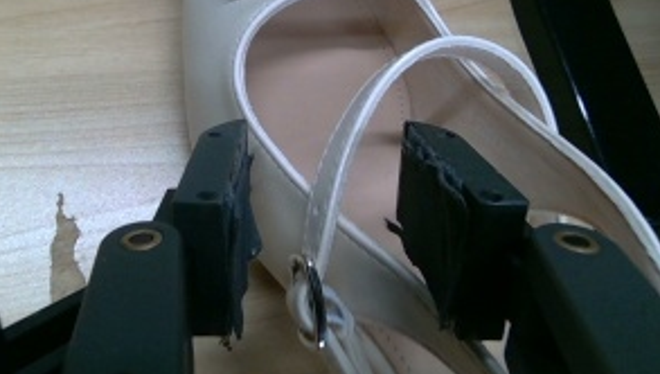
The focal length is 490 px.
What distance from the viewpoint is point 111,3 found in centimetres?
15.2

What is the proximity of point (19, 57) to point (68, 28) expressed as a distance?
0.70 inches

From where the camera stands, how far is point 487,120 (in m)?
0.14

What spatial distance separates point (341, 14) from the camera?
17.3 centimetres

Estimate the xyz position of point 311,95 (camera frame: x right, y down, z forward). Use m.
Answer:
(-0.007, -0.031, 0.167)

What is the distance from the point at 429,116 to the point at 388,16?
40mm

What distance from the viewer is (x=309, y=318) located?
0.09 meters

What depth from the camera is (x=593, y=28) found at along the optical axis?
0.675 ft

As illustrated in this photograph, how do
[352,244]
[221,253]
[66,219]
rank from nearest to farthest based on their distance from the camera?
[221,253] < [352,244] < [66,219]

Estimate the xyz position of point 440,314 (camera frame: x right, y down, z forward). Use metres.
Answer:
(0.019, 0.022, 0.090)

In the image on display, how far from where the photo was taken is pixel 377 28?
0.18 m

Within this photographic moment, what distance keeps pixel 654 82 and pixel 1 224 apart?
0.846 ft

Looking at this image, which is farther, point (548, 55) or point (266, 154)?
point (548, 55)

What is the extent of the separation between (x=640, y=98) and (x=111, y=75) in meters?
0.20

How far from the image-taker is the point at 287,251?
115 mm

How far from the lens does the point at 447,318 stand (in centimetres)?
8.7

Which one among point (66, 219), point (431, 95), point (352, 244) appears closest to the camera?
point (352, 244)

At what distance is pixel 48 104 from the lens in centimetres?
13.8

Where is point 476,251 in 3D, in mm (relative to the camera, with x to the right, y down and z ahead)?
(23, 10, 81)

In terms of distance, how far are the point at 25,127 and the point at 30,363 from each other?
9.7 cm

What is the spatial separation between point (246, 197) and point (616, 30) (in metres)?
0.19

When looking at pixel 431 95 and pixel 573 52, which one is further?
pixel 573 52

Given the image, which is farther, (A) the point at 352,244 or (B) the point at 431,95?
(B) the point at 431,95
